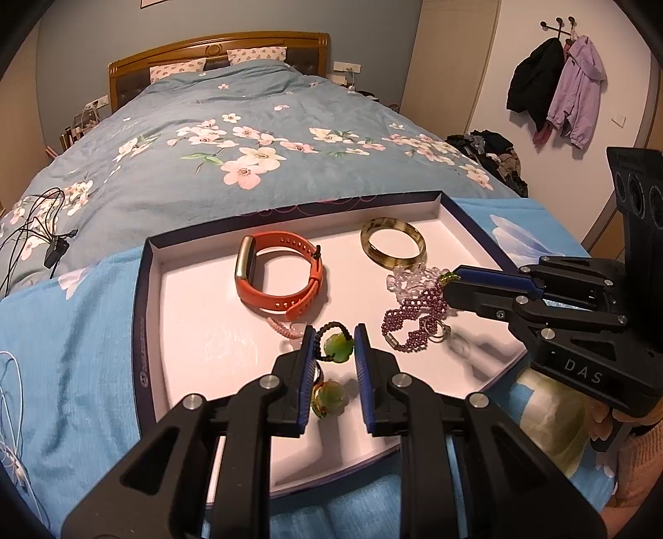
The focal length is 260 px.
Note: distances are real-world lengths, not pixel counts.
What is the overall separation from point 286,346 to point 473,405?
0.389 ft

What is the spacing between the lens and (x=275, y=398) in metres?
0.07

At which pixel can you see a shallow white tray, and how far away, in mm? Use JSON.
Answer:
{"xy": [195, 315], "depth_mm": 159}

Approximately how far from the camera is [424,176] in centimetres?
54.4

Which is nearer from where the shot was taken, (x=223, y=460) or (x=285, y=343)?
(x=223, y=460)

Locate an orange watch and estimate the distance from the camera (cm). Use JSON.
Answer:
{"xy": [278, 270], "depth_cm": 19.6}

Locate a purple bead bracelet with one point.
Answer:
(410, 319)

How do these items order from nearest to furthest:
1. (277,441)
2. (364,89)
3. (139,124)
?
1. (277,441)
2. (139,124)
3. (364,89)

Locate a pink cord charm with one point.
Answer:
[285, 331]

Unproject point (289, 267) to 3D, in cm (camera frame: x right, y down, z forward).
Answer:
(-3.5, 0.0, 20.0)

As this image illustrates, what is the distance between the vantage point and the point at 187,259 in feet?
0.61

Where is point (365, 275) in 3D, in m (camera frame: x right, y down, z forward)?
(0.025, 0.006, 0.204)

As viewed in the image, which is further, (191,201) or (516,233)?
(191,201)

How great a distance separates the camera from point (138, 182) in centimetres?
33.6

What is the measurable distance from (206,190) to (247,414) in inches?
14.75

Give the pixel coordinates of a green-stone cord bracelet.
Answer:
(338, 349)

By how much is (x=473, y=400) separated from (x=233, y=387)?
12.7 cm

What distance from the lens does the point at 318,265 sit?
0.18 m

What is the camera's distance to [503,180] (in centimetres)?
120.1

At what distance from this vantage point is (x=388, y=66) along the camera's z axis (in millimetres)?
1816

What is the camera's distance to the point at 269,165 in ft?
1.39

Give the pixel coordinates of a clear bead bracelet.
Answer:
[408, 279]

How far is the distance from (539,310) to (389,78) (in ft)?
8.64
